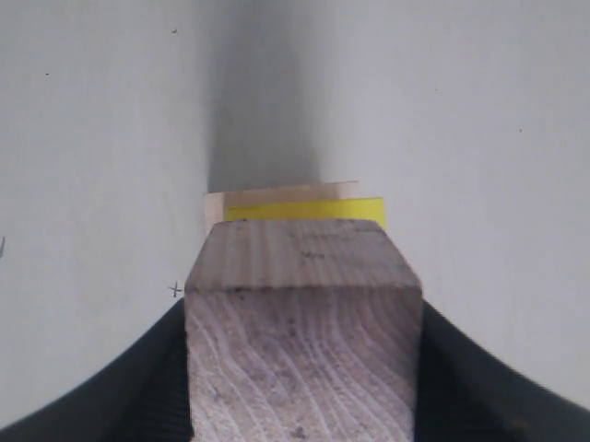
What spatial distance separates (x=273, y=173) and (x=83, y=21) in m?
0.159

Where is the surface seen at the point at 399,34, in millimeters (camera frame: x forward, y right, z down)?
(336, 78, -124)

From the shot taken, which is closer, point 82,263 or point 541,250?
point 82,263

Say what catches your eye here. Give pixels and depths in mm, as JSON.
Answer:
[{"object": "medium grainy wood cube", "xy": [304, 341], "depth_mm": 96}]

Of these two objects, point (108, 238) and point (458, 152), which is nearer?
point (108, 238)

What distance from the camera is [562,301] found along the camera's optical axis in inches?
13.41

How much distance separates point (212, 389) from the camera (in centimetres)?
9.8

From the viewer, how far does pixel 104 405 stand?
0.245 ft

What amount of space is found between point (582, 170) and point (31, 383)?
16.13 inches

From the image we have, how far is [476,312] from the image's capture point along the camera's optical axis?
32.8cm

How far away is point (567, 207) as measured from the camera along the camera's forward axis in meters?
0.348

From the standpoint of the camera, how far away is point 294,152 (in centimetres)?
31.5

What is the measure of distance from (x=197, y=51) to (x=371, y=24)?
0.126 m

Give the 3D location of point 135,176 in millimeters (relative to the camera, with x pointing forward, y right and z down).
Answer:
(298, -103, -17)

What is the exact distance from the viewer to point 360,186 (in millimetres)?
322

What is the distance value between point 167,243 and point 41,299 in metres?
0.082

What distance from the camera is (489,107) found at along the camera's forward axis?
34.2 centimetres

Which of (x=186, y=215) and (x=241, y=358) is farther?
(x=186, y=215)
